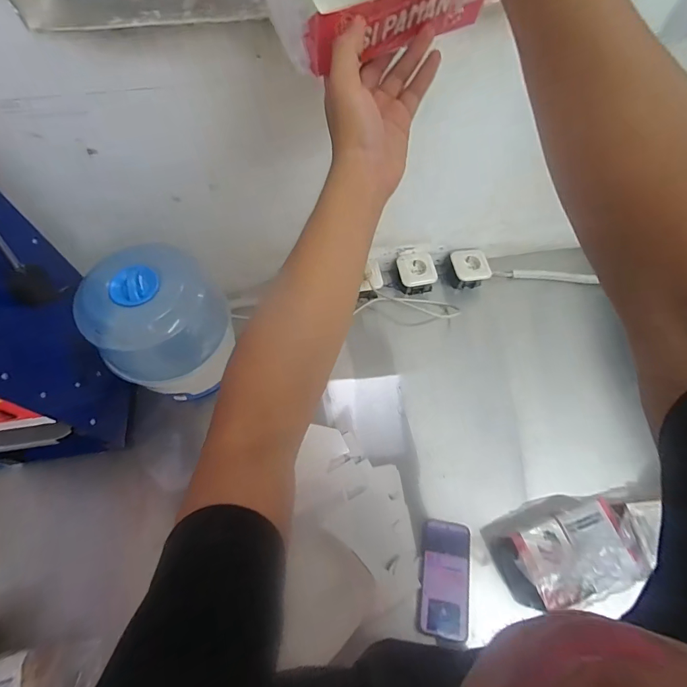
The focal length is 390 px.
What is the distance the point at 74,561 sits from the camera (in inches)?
27.67

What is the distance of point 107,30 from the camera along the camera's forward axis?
0.44m

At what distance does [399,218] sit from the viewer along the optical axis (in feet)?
2.78

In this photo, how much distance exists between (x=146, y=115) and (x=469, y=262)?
2.198 feet

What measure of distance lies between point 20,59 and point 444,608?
3.053 feet

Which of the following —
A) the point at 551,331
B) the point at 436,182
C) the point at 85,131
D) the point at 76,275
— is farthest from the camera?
the point at 551,331

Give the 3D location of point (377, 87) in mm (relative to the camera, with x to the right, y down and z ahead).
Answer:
(32, -243, 366)

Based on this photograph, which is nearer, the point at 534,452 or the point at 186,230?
the point at 186,230

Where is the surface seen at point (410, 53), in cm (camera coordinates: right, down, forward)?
(6.3, -27.5, 36.5)

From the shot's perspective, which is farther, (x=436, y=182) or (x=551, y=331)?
(x=551, y=331)

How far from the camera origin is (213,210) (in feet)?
2.22

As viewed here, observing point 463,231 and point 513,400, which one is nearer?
point 463,231

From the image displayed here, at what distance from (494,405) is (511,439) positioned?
97 mm

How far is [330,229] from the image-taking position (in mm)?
315

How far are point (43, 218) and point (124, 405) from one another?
351mm

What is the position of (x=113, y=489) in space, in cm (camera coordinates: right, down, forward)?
(-48.0, 30.4, 80.4)

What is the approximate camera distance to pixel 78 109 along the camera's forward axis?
1.661ft

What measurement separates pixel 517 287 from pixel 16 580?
1.14 m

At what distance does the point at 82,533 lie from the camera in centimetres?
73.6

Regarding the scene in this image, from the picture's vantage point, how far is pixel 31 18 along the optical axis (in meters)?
0.43

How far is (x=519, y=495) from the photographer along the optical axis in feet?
3.35

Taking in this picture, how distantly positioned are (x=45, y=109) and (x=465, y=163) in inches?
27.40

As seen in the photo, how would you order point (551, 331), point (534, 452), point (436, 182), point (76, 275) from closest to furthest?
1. point (76, 275)
2. point (436, 182)
3. point (551, 331)
4. point (534, 452)
